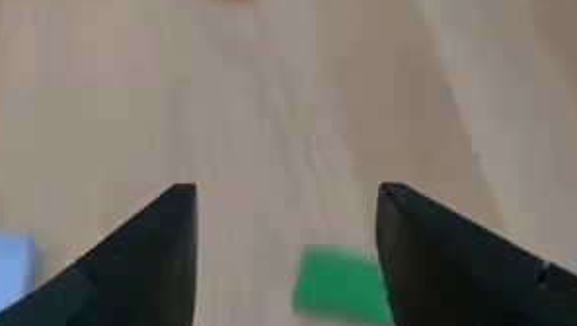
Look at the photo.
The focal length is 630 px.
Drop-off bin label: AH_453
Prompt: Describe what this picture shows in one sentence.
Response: Two dark gripper fingers reach over a pale wood-grain surface, with a green block-like object between them, a light blue object at the left edge and a bit of something orange-red at the top.

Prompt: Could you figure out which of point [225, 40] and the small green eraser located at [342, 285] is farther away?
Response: point [225, 40]

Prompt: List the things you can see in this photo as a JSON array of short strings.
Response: ["two dark gripper fingers", "green block-like object", "light blue object", "orange-red object at the top edge", "pale wooden surface"]

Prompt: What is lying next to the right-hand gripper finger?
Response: A green block-like object

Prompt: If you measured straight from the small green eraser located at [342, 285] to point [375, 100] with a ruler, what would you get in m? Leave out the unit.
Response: 0.078

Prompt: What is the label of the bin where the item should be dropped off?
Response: AH_453

